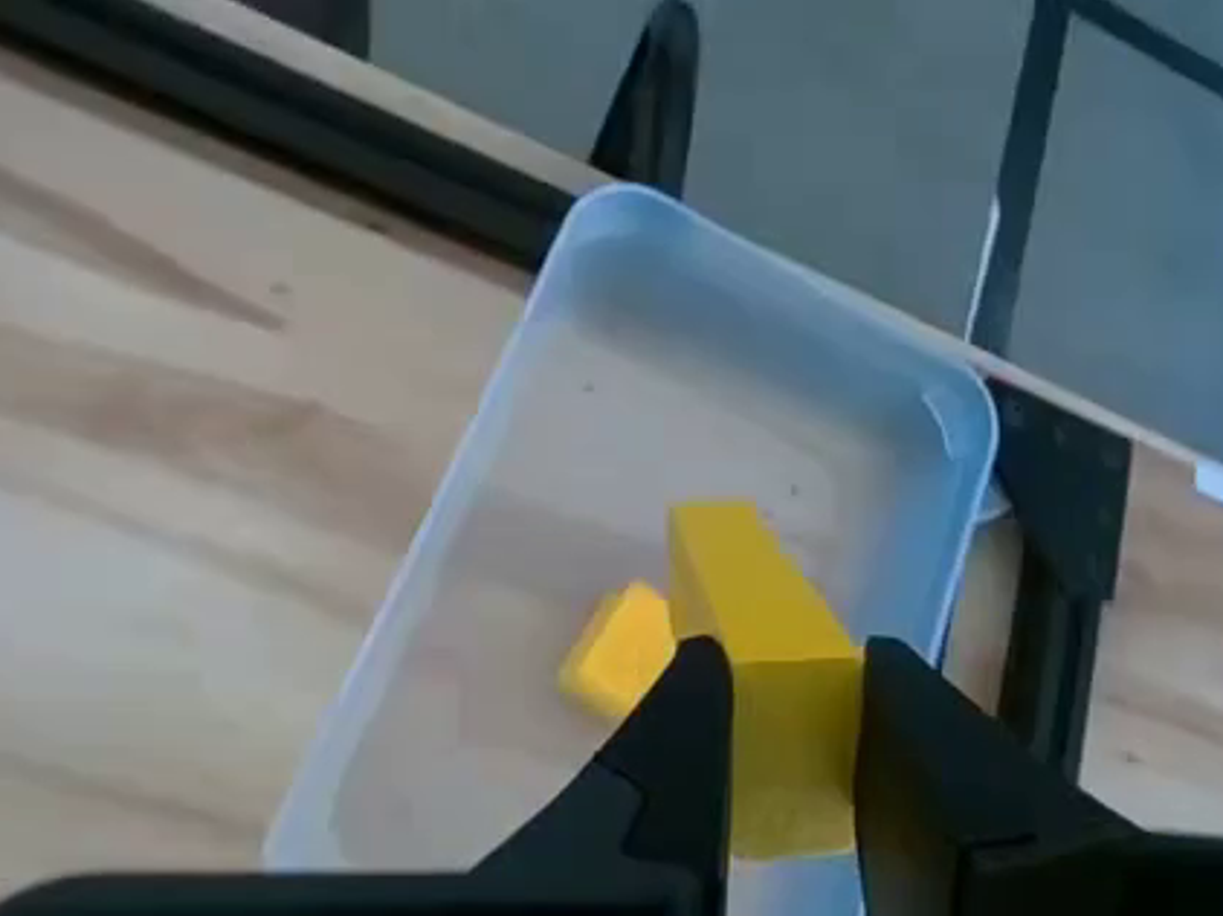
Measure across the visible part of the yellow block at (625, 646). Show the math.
Physical span ≈ 3.4 cm
Endpoints: (588, 708), (658, 594)
Apparent span = √((658 − 588)² + (708 − 594)²) = 134 px
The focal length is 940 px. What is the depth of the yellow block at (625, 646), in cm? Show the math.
Distance from the camera = focal length × physical span / apparent span = 940 × 3.4 / 134 = 23.9 cm
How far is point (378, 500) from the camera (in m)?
0.261
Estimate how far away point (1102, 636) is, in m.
0.334
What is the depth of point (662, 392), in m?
0.296
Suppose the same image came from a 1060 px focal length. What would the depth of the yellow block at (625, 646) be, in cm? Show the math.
Distance from the camera = focal length × physical span / apparent span = 1060 × 3.4 / 134 = 26.9 cm
